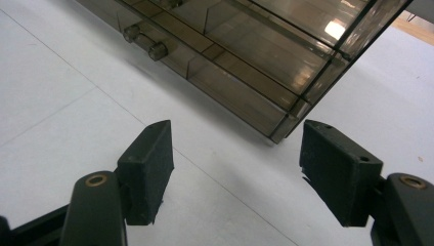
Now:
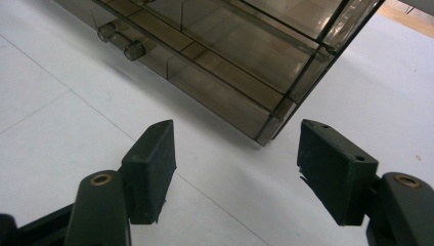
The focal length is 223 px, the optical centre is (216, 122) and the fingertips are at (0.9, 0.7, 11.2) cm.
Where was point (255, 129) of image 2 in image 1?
[270, 128]
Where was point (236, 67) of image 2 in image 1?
[253, 68]
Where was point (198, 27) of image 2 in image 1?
[218, 30]
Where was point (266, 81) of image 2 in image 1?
[282, 83]
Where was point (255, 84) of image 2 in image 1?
[271, 85]
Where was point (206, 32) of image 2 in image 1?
[225, 34]
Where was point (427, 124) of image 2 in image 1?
[429, 128]
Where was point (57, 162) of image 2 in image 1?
[88, 153]
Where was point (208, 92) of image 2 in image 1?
[225, 91]
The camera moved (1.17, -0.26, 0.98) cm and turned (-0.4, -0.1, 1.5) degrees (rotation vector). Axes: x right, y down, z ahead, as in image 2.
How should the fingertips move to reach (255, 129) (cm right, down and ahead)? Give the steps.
Match in image 1: (270, 128)
Lens distortion: small
Without the rotation = (270, 128) rotated by (0.4, 0.1, -1.5) degrees = (271, 125)
Disparity in x = 271 - 255 = 16 px
Pixels from centre = 271 - 216 = 55 px
Depth = (focal length · move right - pixels from centre · move ahead) / disparity = (223 · 1.17 - 55 · 0.98) / 16 = (260.91 - 53.9) / 16 = 207.01 / 16 = 12.9 cm
Right of the camera = (x - centre x) · depth / focal length = (255 - 216) · 12.9 / 223 = 2.3 cm
Down from the camera = (y - centre y) · depth / focal length = (129 - 122) · 12.9 / 223 = 0.4 cm
Offset = (right, down, depth) - fingertips = (2.3, 0.4, 12.9) - (0.9, 0.7, 11.2) = (1.4, -0.3, 1.7) cm
Between the fingers? no
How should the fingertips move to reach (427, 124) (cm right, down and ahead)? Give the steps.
Match in image 1: (429, 128)
Lens distortion: small
Without the rotation = (429, 128) rotated by (0.4, 0.1, -1.5) degrees = (430, 121)
Disparity in x = 430 - 427 = 3 px, too small to triangulate
Estimated depth ≈ 18.2 cm
Right of the camera = (x - centre x) · depth / focal length = (427 - 216) · 18.2 / 223 = 17.2 cm
Down from the camera = (y - centre y) · depth / focal length = (124 - 122) · 18.2 / 223 = 0.2 cm
Offset = (right, down, depth) - fingertips = (17.2, 0.2, 18.2) - (0.9, 0.7, 11.2) = (16.3, -0.5, 7.0) cm
Between the fingers? no
